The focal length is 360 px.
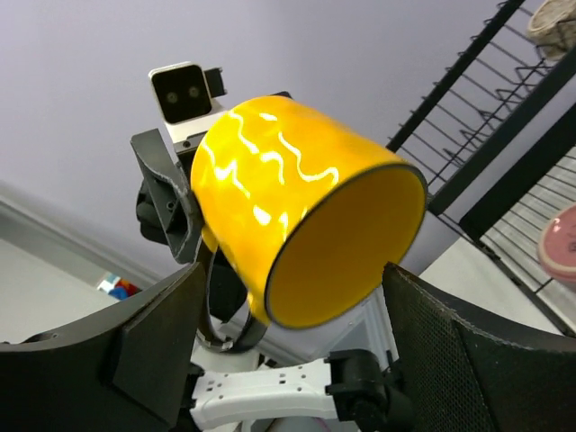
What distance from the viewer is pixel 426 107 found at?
479mm

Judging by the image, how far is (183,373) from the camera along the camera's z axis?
4.89 inches

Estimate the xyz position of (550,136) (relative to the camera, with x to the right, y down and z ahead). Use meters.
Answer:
(0.367, -0.122, 0.503)

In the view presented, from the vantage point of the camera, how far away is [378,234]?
0.177 metres

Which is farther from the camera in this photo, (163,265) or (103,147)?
(163,265)

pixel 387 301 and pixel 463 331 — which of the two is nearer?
pixel 463 331

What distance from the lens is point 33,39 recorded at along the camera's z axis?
1.862 ft

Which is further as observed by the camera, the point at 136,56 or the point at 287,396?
the point at 136,56

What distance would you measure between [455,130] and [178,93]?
0.488 m

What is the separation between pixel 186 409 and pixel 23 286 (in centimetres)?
305.3

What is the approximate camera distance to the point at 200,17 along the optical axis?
53.8cm

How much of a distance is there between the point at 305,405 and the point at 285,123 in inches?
16.11

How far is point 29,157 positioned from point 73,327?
2.441 feet

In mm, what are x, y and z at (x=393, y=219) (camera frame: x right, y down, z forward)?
(48, -1, 171)

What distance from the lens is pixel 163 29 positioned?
54.9cm

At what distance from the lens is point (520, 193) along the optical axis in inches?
21.06

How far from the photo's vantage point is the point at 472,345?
0.246 ft

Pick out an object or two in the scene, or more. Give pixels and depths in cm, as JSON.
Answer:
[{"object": "mug", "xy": [297, 206], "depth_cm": 12.7}]
